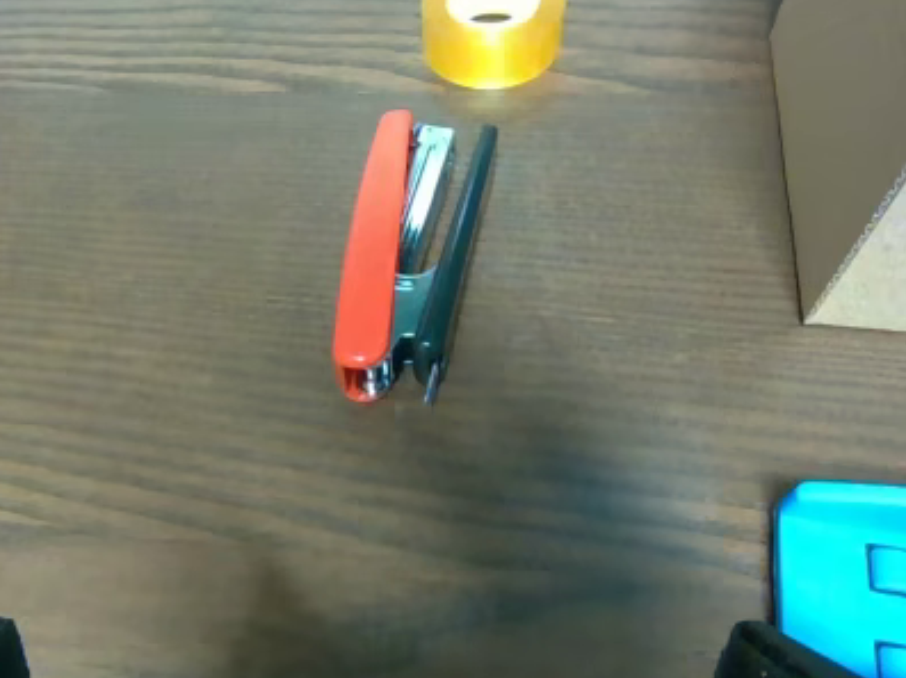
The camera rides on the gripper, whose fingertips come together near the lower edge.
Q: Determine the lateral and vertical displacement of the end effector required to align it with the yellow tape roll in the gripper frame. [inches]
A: right 1.7 inches / up 3.0 inches
